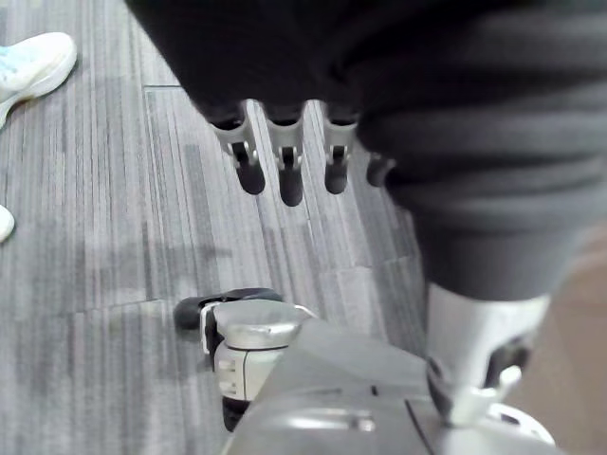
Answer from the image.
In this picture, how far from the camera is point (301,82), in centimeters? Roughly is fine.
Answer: Depth: 7 centimeters.
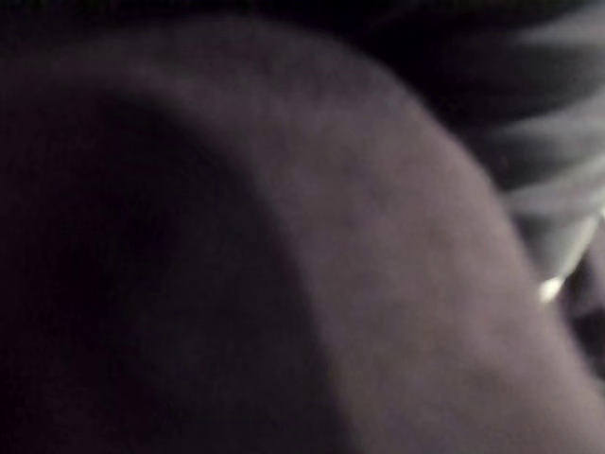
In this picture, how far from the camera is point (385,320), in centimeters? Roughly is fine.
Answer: Depth: 2 centimeters.
